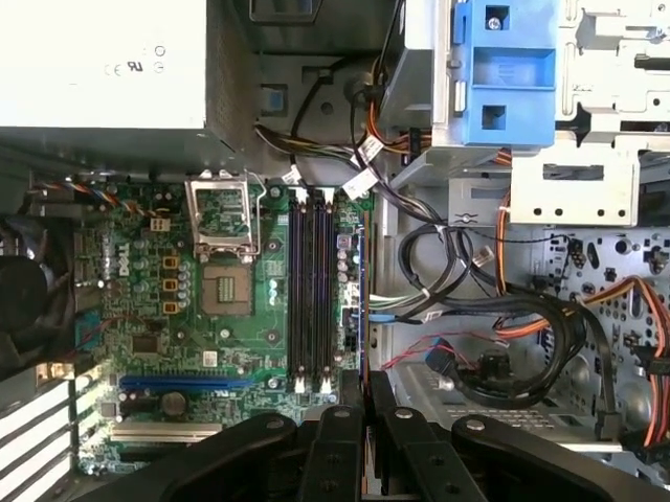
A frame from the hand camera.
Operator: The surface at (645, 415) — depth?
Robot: 0.231m
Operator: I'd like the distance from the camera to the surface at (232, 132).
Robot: 0.244m
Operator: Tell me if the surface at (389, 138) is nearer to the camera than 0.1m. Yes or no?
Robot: no
